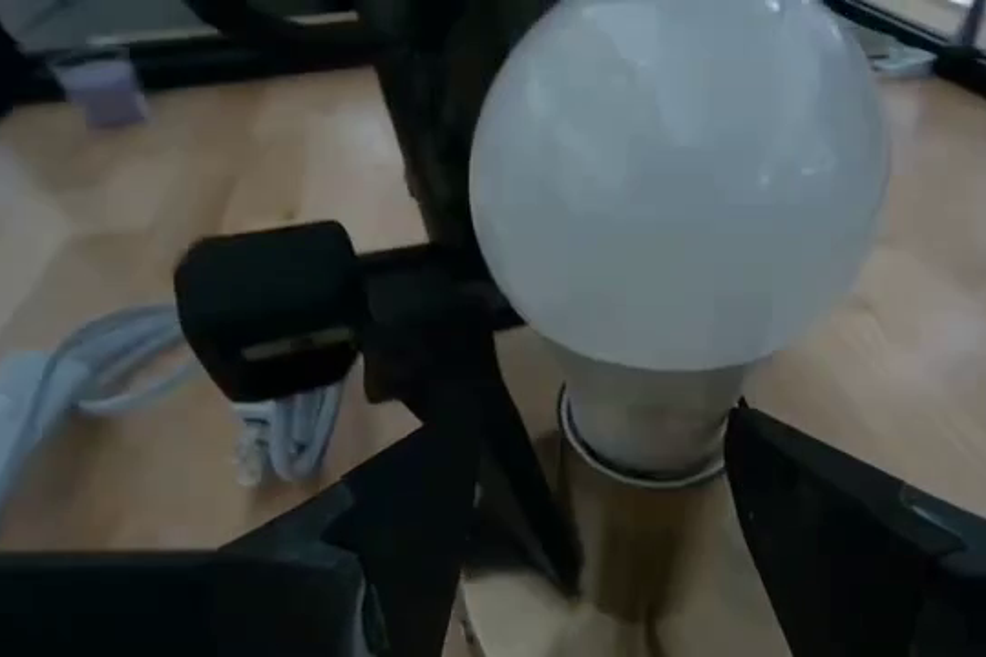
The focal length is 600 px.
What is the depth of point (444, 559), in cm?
8.6
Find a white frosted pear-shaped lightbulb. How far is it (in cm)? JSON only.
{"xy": [678, 165], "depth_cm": 7.5}
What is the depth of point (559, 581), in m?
0.164
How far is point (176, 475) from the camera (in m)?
0.207
